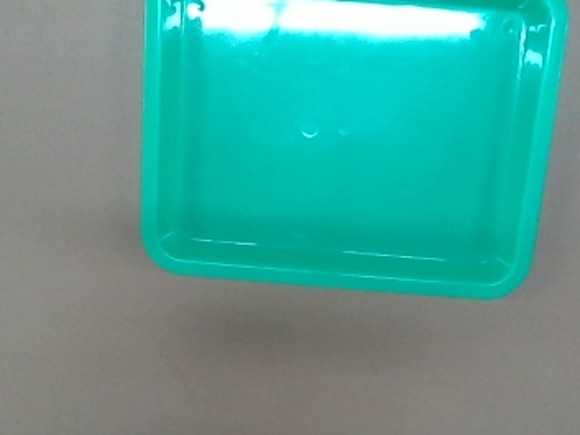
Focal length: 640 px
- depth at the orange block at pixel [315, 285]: no orange block in this image
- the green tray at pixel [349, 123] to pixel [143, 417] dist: 34.0 centimeters
